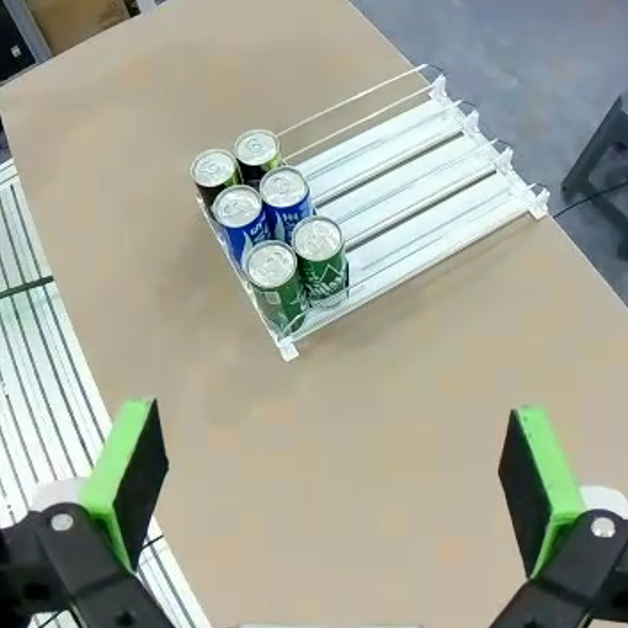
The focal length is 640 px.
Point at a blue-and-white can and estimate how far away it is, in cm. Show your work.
Pixel: (239, 207)
Edges: (224, 231), (264, 213)
Size in pixels = √((264 − 224)² + (231 − 213)²) = 44 px
Physical size ≈ 4.6 cm
Distance from the camera = focal length × physical size / size in pixels = 640 × 4.6 / 44 = 66.9 cm
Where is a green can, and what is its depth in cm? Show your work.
Pixel: (271, 264)
Edges: (256, 296), (300, 277)
Size in pixels = √((300 − 256)² + (296 − 277)²) = 48 px
Physical size ≈ 4.8 cm
Distance from the camera = focal length × physical size / size in pixels = 640 × 4.8 / 48 = 64.0 cm
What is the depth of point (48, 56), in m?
2.005
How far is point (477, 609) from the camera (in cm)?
57.4
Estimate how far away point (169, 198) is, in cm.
85.0
